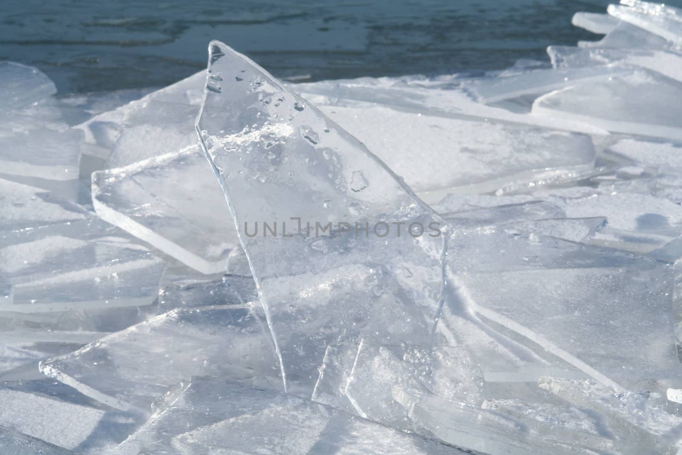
- What is the depth value of the ice shard at (325,200)? Reply in plain English.
- Along the camera's viewing axis, the ice shard at (325,200) is 1.39 metres out.
- how long is the ice shard at (325,200)
Reply in plain English.
- Judging from the image, the ice shard at (325,200) is about 0.45 metres long.
